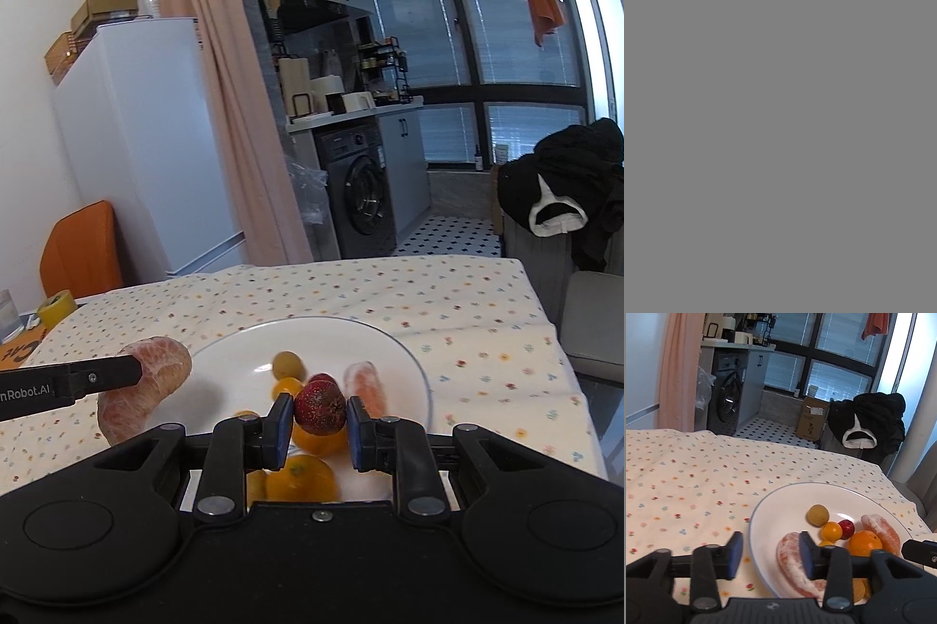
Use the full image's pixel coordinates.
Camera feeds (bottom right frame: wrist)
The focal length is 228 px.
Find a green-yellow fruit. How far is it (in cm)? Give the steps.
Pixel: (818, 515)
Edge pixels: (811, 524), (825, 506)
Size in pixels = sqrt((825 - 811)**2 + (524 - 506)**2) = 23 px
Physical size ~ 2.8 cm
Depth = focal length * physical size / size in pixels = 228 * 2.8 / 23 = 27.8 cm
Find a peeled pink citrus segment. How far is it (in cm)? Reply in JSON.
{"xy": [792, 563], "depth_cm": 20.5}
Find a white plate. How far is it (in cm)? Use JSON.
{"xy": [774, 511], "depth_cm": 26.0}
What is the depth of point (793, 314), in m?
2.171
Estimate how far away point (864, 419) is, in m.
1.059
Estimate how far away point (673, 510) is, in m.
0.262
